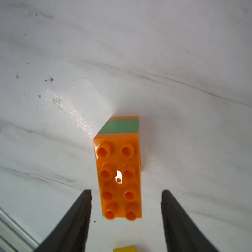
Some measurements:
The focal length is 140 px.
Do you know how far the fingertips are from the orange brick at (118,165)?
Approx. 0.022m
